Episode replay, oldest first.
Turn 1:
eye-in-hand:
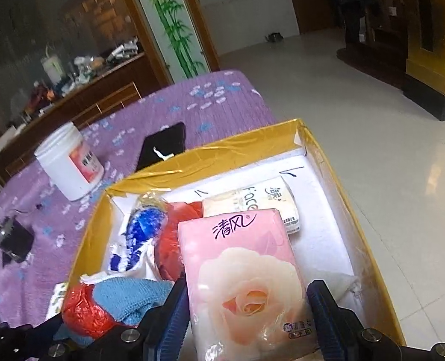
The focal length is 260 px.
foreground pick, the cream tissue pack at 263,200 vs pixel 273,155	cream tissue pack at 263,200
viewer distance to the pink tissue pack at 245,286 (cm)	11
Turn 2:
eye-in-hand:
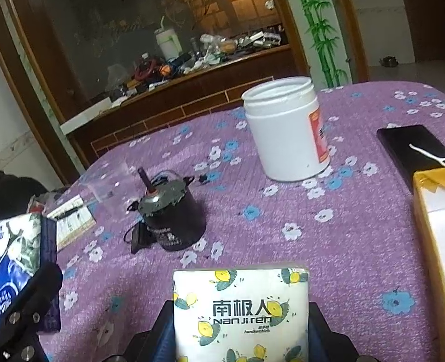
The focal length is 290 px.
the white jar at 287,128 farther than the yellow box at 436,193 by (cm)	10
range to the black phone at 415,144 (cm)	29
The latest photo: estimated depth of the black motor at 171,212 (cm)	27
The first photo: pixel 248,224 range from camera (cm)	13
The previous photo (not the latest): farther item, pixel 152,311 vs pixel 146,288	pixel 146,288
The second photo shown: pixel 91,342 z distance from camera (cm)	21
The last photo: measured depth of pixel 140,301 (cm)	24
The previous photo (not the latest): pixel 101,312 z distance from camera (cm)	12
